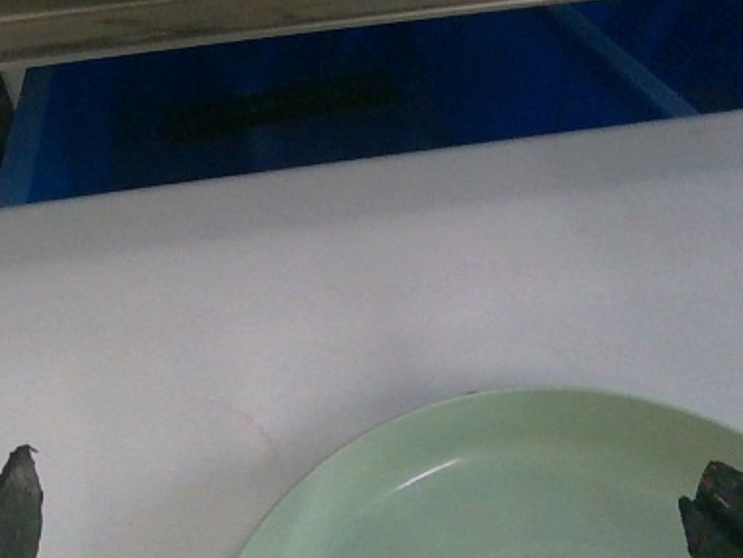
Which way, and how far, should the hand shift sideways to be centered on the green plate (cm)?
right 4.3
How far must I push the gripper forward so the fingertips line up with the green plate (cm)?
7.1
Teleop question: on the wrist feed, do I drive up or down to aim at the green plate?
down
